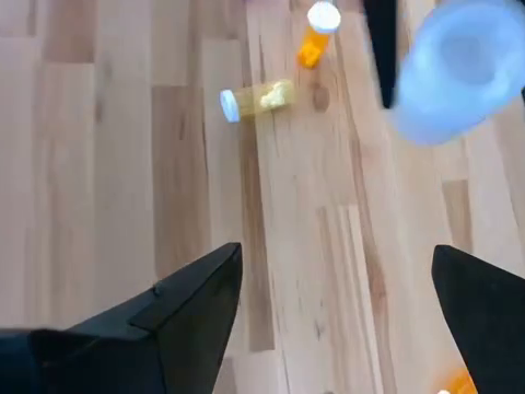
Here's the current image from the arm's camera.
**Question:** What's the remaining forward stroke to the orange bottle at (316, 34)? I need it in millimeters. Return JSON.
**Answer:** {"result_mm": 238}

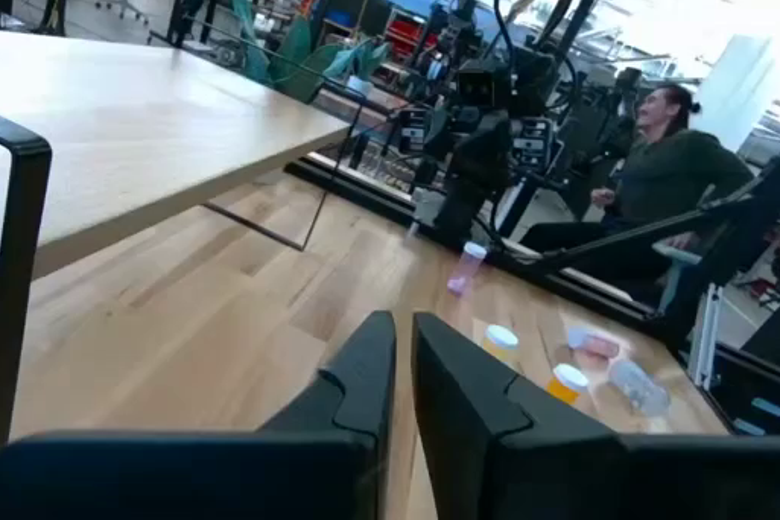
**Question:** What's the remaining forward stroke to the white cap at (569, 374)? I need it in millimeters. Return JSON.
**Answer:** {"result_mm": 240}

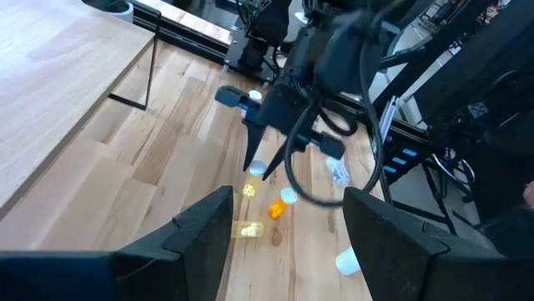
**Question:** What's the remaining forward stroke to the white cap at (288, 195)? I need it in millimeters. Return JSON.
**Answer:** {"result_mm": 271}

